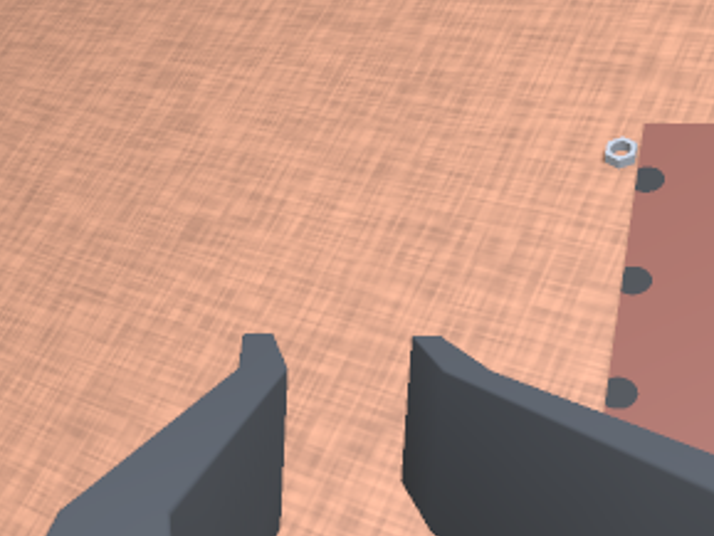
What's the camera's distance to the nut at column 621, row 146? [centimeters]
Around 41.0 centimeters.
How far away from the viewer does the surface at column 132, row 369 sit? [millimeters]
Around 396 millimeters.
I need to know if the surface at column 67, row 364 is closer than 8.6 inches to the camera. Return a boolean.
False
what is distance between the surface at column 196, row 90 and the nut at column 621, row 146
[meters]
Around 0.183 meters.
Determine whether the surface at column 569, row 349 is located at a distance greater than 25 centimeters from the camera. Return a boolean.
True
